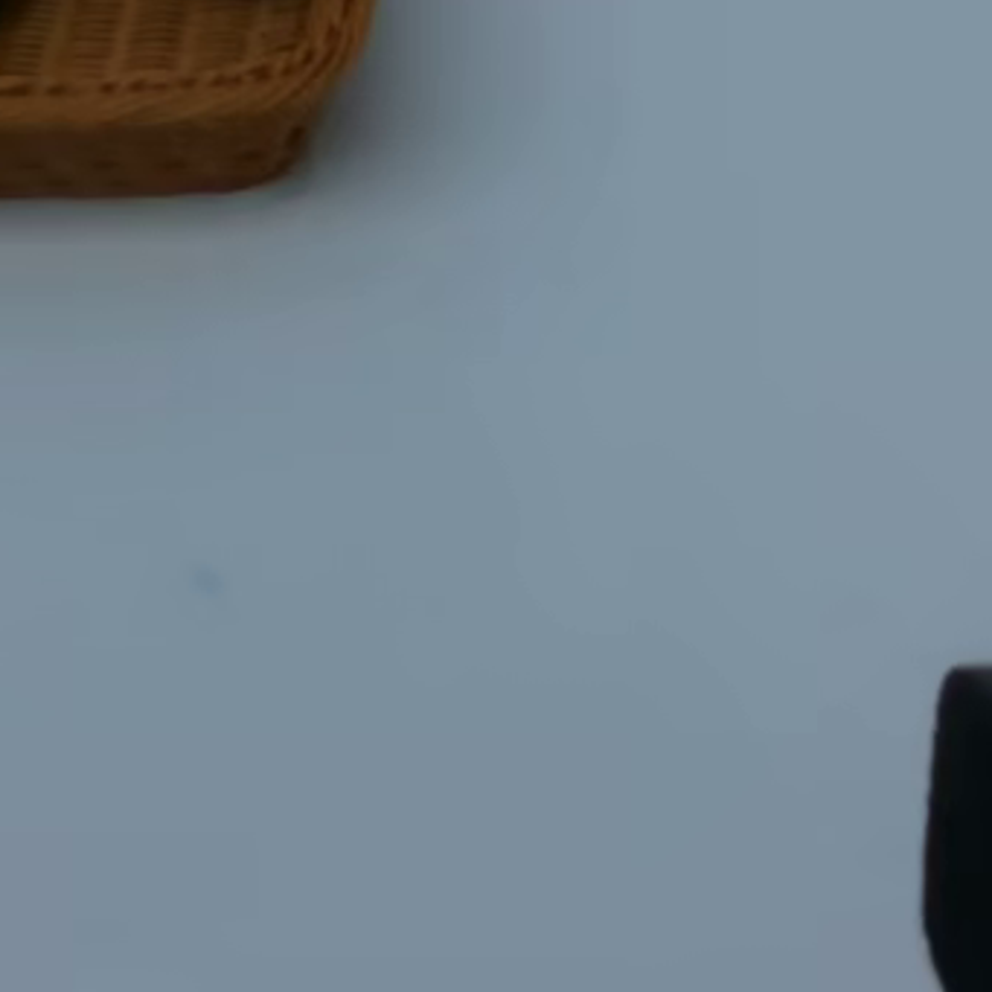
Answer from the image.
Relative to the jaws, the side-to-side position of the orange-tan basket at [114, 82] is 46 mm to the left.
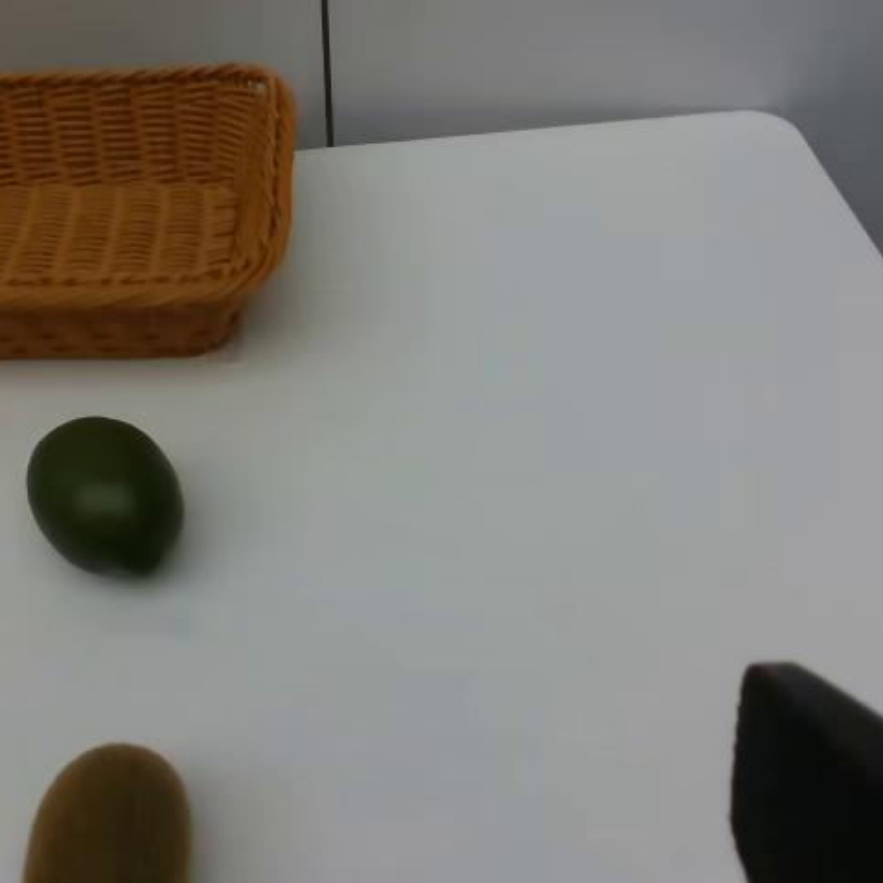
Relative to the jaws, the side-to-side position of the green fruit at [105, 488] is 80 mm to the left.
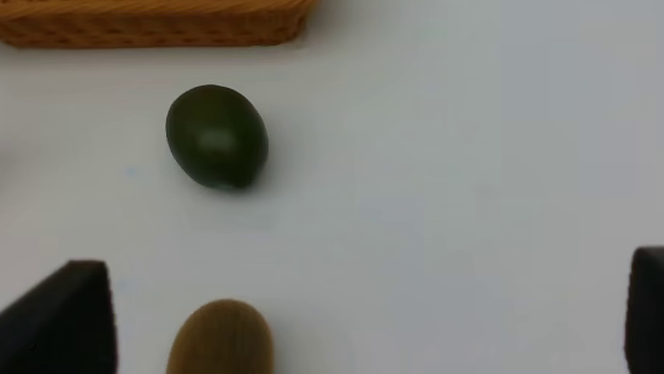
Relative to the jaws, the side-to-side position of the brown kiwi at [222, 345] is 63 mm to the left.
